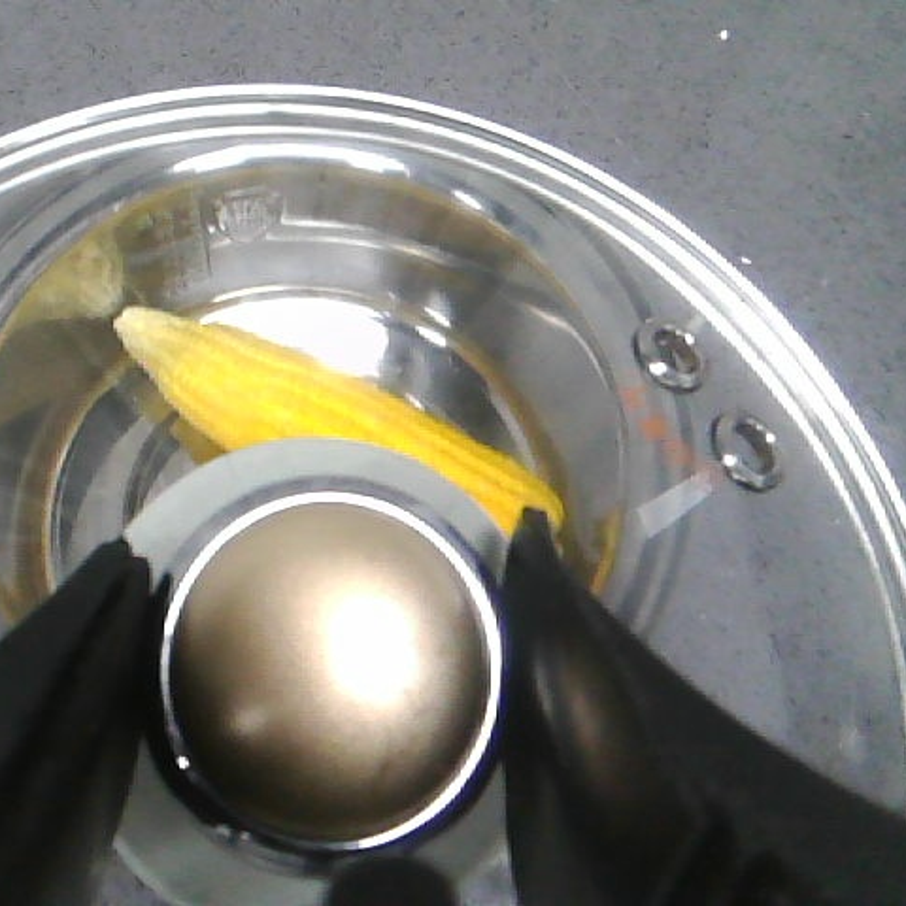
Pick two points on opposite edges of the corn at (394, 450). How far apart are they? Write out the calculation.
Physical size ≈ 17.2 cm
Endpoints: (124, 348), (562, 514)
Size in the image = sqrt((562 - 124)^2 + (514 - 348)^2) = 468 px
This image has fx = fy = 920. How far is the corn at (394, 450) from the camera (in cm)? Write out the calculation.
Distance = focal length * physical size / size in the image = 920 * 17.2 / 468 = 33.8 cm
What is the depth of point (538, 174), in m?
0.215
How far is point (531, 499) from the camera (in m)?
0.310
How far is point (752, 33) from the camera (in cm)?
57.8
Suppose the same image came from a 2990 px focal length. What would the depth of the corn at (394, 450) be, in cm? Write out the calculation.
Distance = focal length * physical size / size in the image = 2990 * 17.2 / 468 = 109.9 cm
